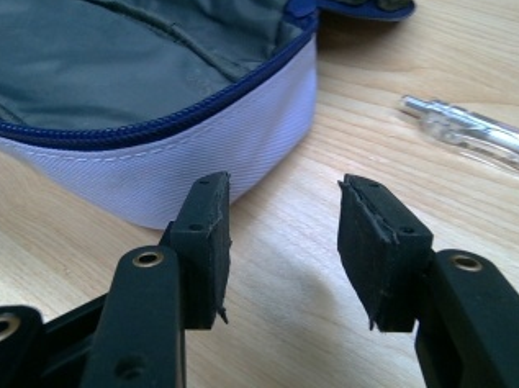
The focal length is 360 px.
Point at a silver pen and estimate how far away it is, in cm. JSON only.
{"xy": [460, 128], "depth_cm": 14.8}
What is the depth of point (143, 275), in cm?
6.3
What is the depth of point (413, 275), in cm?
7.1
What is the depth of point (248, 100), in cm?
11.0
